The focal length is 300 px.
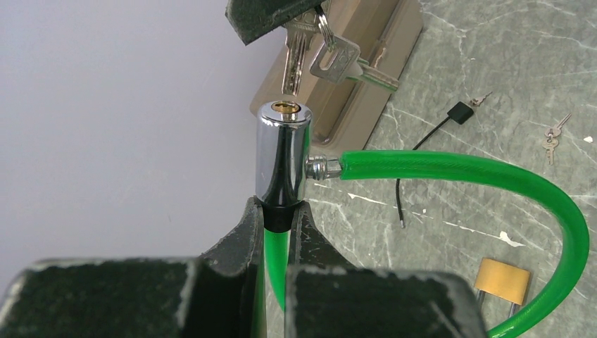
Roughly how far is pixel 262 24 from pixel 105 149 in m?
0.636

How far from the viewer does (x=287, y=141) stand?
0.116m

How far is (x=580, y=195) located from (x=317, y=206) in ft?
1.508

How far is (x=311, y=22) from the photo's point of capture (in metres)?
0.109

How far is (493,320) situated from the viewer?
0.402m

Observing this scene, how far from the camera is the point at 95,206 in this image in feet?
2.034

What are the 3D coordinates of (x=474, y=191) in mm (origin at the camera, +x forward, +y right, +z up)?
(492, 288, -34)

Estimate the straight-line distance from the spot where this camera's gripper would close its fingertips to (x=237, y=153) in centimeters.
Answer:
66.3

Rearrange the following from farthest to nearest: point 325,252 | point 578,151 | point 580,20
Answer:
point 580,20
point 578,151
point 325,252

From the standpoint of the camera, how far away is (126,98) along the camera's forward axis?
24.39 inches

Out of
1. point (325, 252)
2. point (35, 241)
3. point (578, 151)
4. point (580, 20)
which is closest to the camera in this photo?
point (325, 252)

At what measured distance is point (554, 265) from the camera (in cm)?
38.7

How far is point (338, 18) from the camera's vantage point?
0.625 metres

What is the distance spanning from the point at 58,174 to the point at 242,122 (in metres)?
0.401

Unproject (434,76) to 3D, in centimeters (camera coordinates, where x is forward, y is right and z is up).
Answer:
(65.2, 29.4, 20.4)

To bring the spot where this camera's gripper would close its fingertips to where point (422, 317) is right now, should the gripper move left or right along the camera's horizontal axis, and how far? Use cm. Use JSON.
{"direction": "right", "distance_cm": 1.9}

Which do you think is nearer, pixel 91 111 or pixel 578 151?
pixel 578 151

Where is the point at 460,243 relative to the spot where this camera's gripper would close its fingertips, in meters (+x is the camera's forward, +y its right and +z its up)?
(0.324, 0.260, -0.096)

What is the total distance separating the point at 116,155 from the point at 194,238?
0.269m

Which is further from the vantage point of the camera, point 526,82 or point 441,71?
point 441,71

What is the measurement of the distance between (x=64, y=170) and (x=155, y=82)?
248 millimetres

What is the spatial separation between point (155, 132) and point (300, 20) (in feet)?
2.097

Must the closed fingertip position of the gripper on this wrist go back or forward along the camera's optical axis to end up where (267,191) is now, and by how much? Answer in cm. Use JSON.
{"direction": "back", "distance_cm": 2.3}

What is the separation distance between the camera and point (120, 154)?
2.070 feet

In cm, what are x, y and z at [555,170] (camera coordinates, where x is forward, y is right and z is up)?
(43.1, 36.9, 0.1)

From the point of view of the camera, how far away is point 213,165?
759 mm

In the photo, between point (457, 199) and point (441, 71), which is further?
point (441, 71)
